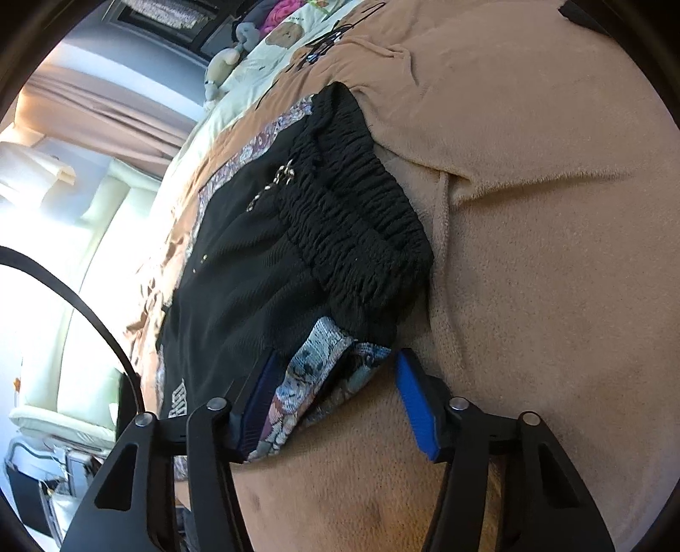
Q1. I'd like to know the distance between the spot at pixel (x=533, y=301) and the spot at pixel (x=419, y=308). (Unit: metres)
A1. Somewhere around 0.056 metres.

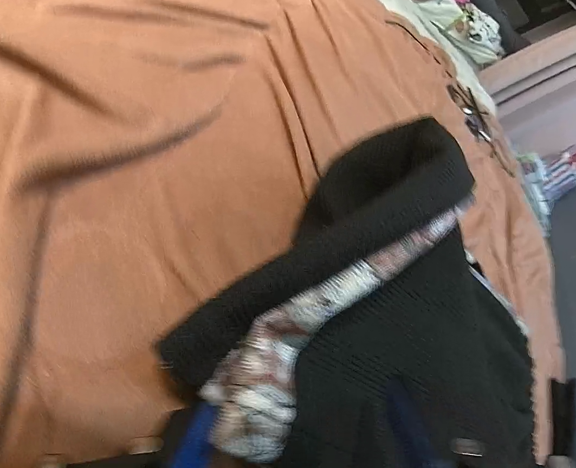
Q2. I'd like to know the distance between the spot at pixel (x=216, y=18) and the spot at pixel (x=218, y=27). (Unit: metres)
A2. Somewhere around 0.012 metres.

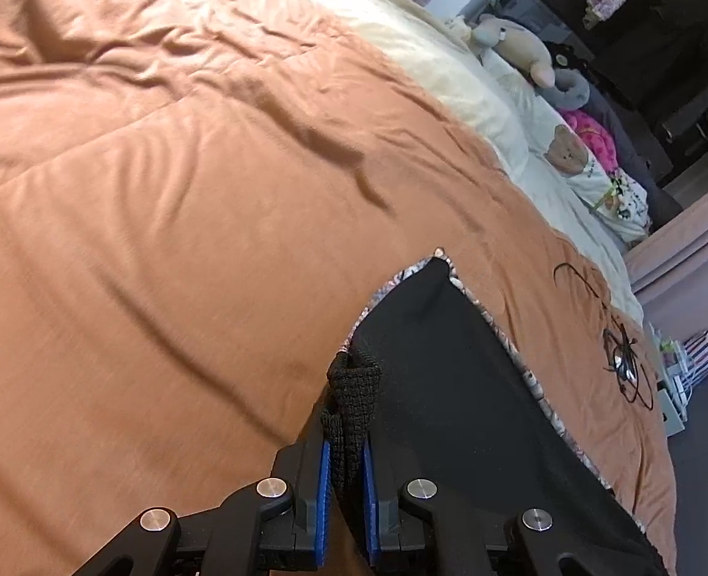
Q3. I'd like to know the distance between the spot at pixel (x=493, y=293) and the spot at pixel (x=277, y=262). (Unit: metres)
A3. Somewhere around 0.262 metres.

